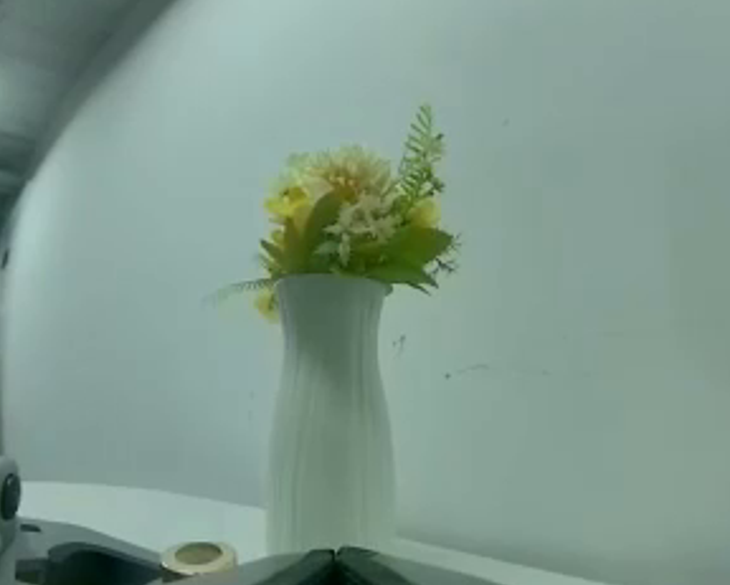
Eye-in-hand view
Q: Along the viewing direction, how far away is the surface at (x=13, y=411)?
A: About 148.7 cm
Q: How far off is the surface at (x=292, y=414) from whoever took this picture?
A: About 21.6 cm
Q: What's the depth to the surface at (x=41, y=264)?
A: About 141.9 cm
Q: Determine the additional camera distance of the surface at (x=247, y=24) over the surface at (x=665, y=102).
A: About 44.8 cm
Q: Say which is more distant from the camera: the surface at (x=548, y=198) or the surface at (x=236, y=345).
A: The surface at (x=236, y=345)
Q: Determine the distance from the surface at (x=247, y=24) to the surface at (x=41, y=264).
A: About 144.9 cm
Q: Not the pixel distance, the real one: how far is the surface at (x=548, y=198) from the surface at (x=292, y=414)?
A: About 30.8 cm
